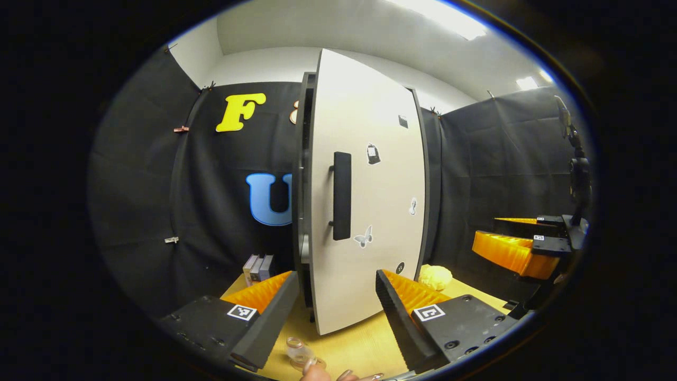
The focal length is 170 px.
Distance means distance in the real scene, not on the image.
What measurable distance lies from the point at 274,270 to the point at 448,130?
164.9 cm

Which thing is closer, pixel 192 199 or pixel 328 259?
pixel 328 259

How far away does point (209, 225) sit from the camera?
729 mm

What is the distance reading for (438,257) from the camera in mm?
1107

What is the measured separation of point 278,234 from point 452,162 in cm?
136.2

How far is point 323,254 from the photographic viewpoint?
274 mm

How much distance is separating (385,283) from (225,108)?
1.21 m

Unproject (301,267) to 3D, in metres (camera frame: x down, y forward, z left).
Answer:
(0.225, 0.401, 0.095)

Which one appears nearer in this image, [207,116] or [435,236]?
[207,116]

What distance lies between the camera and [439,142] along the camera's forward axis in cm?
119.5

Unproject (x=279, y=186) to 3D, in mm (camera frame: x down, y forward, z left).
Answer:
(-38, 818, 290)

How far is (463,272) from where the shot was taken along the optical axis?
84.4cm

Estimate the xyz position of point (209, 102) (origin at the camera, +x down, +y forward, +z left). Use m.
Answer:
(-0.690, 0.731, 0.857)

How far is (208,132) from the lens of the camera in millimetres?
731

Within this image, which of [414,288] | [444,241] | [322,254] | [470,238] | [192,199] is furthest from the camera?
[444,241]

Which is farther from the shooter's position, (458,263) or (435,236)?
(435,236)

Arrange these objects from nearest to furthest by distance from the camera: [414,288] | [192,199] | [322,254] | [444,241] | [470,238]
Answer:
1. [414,288]
2. [322,254]
3. [192,199]
4. [470,238]
5. [444,241]

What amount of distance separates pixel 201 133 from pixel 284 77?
73.6 cm

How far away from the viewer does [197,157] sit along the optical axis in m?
0.71

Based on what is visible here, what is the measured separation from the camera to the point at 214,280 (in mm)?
712

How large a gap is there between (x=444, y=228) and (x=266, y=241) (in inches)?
49.44

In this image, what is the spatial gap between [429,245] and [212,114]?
1.89m

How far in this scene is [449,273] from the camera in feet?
1.90
